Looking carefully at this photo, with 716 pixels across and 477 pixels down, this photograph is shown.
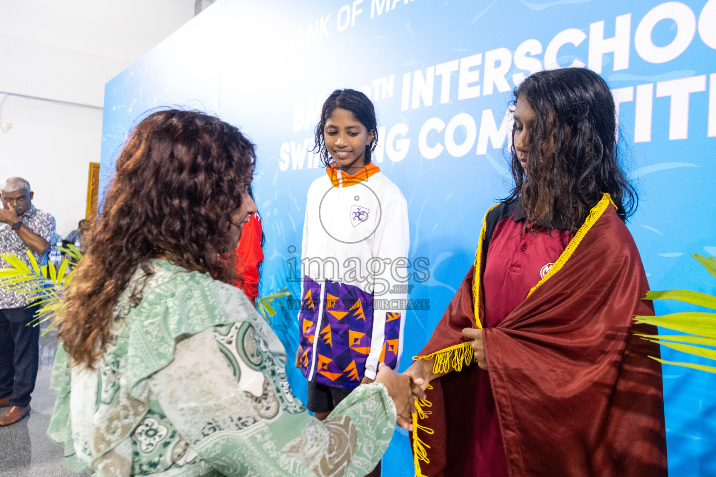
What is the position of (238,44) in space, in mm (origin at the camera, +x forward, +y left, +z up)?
(3760, 932, 1510)

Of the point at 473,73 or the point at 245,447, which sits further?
the point at 473,73

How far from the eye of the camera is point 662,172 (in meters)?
1.43

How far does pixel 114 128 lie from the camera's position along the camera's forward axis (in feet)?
21.0

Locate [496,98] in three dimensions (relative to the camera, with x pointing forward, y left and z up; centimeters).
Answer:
(187, -54, 54)

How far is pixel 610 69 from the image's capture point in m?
1.54

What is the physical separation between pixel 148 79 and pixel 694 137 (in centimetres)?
551

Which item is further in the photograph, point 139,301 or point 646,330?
point 646,330

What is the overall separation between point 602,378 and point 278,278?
239 centimetres

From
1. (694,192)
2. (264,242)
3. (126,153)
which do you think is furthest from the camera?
(264,242)

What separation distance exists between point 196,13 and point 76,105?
2831mm

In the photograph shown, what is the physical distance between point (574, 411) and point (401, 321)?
97 centimetres

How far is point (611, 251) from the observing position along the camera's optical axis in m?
1.14

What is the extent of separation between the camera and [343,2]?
8.96 feet

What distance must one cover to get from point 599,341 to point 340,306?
1167mm

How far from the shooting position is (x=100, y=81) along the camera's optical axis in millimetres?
8891

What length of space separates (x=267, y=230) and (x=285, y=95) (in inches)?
36.0

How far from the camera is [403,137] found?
2.29 meters

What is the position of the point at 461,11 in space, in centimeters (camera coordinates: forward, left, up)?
(203, -44, 95)

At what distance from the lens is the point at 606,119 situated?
1.25 meters

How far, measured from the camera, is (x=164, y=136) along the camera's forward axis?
933 millimetres

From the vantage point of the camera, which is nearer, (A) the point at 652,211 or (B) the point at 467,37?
(A) the point at 652,211

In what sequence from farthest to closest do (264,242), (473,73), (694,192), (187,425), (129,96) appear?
1. (129,96)
2. (264,242)
3. (473,73)
4. (694,192)
5. (187,425)
